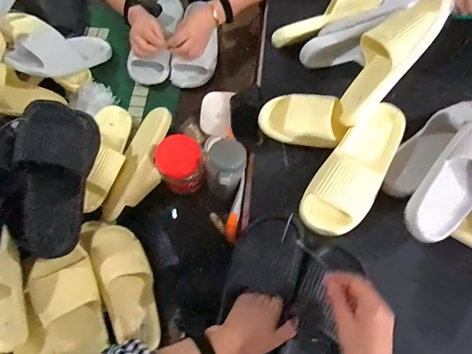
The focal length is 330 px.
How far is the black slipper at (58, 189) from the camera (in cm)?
60.7
